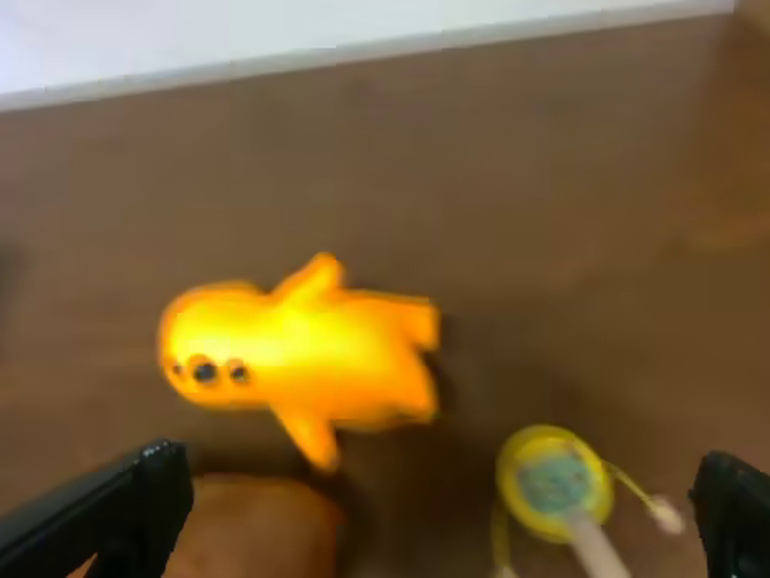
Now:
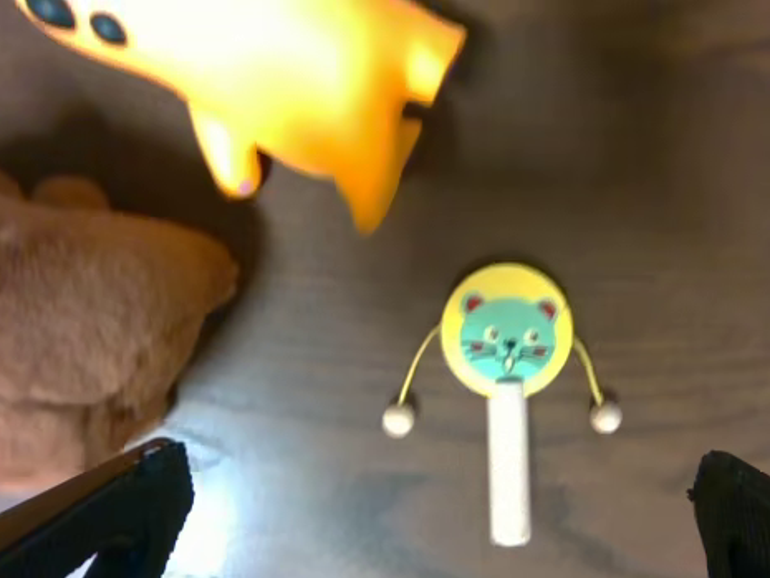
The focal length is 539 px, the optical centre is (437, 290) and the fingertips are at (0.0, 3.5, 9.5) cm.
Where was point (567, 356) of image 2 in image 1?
[610, 483]
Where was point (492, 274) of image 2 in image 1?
[524, 443]
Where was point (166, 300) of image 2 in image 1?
[299, 529]
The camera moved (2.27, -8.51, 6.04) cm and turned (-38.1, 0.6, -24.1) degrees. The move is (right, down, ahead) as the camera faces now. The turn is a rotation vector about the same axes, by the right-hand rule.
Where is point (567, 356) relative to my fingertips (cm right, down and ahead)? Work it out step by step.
Match in image 1: (610, 483)
Lens distortion: small
With the camera's turn undone = (610, 483) rotated by (38.1, -0.6, 24.1) degrees = (581, 173)
Shift in y = 173 - 356 = -183 px
Pixels from centre = 173 - 290 = -117 px
Depth = (focal length * move down - pixels from centre * move ahead) / shift = (539 * (-8.51) - (-117) * 6.04) / (-183) = (-4586.89 - (-706.68)) / (-183) = -3880.21 / (-183) = 21.2 cm
Right of the camera = (x - centre x) * depth / focal length = (567 - 437) * 21.2 / 539 = 5.1 cm
Down from the camera = (y - centre y) * depth / focal length = (356 - 290) * 21.2 / 539 = 2.6 cm
From the fingertips = (right, down, depth) - fingertips = (5.1, 2.6, 21.2) - (0.0, 3.5, 9.5) = (5.1, -0.9, 11.7) cm
Between the fingers? no
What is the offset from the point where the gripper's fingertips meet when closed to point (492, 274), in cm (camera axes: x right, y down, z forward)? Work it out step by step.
Match in image 1: (524, 443)
Lens distortion: small
With the camera's turn undone = (524, 443) rotated by (38.1, -0.6, 24.1) degrees = (526, 104)
Shift in y = 104 - 274 = -170 px
Pixels from centre = 104 - 290 = -186 px
Depth = (focal length * move down - pixels from centre * move ahead) / shift = (539 * (-8.51) - (-186) * 6.04) / (-170) = (-4586.89 - (-1123.44)) / (-170) = -3463.45 / (-170) = 20.4 cm
Right of the camera = (x - centre x) * depth / focal length = (492 - 437) * 20.4 / 539 = 2.1 cm
Down from the camera = (y - centre y) * depth / focal length = (274 - 290) * 20.4 / 539 = -0.6 cm
From the fingertips = (right, down, depth) - fingertips = (2.1, -0.6, 20.4) - (0.0, 3.5, 9.5) = (2.1, -4.1, 10.9) cm
Between the fingers? no
